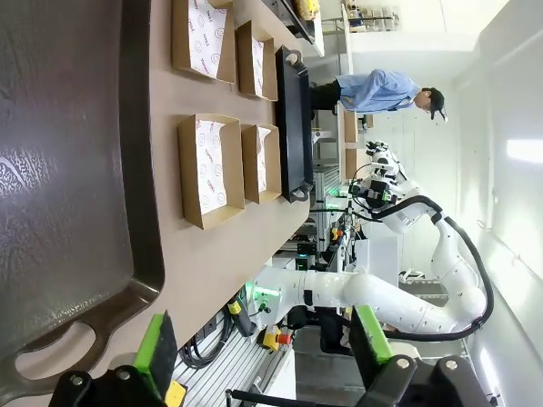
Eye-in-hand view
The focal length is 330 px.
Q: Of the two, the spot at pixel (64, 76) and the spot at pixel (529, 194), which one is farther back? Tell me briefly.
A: The spot at pixel (529, 194), by depth.
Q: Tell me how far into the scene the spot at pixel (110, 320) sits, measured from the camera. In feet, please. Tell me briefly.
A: Roughly 0.8 feet from the viewpoint.
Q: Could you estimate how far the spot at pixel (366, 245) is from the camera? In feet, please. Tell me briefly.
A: 8.6 feet.
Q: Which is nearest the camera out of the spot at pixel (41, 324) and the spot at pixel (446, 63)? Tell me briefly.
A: The nearer one is the spot at pixel (41, 324).
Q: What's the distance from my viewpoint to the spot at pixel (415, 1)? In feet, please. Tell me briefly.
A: Somewhere near 11.7 feet.
